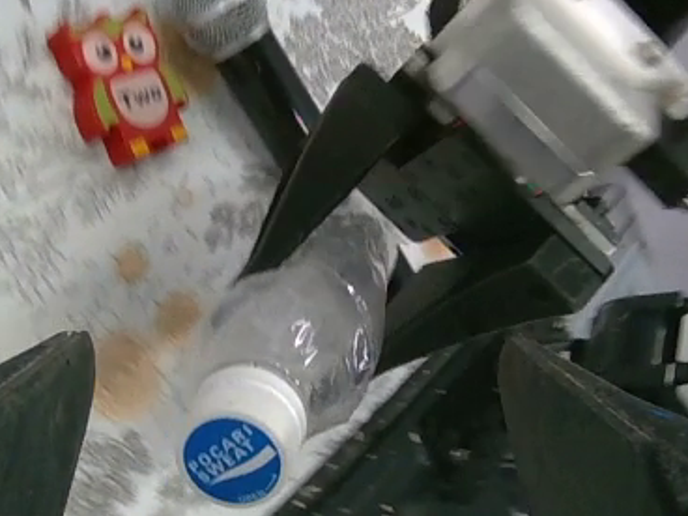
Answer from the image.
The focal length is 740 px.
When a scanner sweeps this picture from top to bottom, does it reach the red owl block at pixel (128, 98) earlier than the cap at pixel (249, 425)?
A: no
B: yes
B
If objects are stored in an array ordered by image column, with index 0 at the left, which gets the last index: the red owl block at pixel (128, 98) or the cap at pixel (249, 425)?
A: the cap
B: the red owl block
A
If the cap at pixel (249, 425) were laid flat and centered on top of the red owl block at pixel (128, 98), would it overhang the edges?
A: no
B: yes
A
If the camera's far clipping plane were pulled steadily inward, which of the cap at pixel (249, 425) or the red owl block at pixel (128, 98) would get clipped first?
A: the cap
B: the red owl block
B
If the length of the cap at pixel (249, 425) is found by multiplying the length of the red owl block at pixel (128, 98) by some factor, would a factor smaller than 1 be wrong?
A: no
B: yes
A
